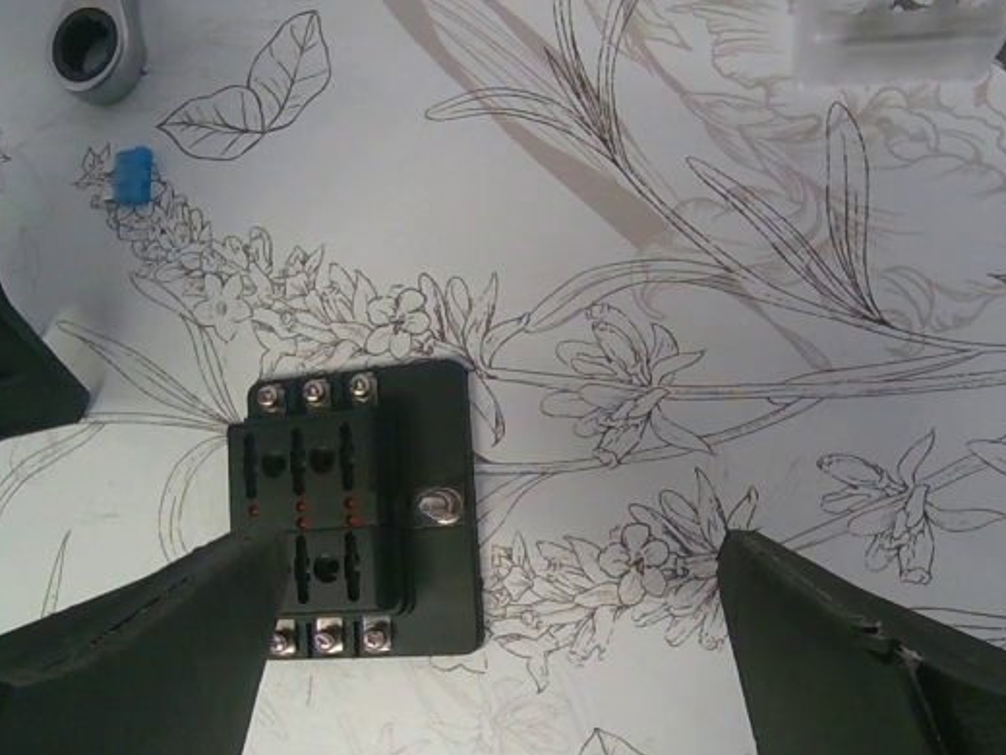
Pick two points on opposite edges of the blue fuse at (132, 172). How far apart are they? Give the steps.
Real size ≈ 1.9 cm
Edge pixels: (130, 205), (134, 149)
Size in pixels = √((134 - 130)² + (205 - 149)²) = 56 px
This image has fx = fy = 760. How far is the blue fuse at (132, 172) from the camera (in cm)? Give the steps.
Distance from the camera = focal length × real size / size in pixels = 760 × 1.9 / 56 = 25.8 cm
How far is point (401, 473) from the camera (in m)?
0.224
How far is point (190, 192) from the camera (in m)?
0.255
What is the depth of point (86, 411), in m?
0.257
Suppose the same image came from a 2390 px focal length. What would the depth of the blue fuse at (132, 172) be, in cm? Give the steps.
Distance from the camera = focal length × real size / size in pixels = 2390 × 1.9 / 56 = 81.1 cm
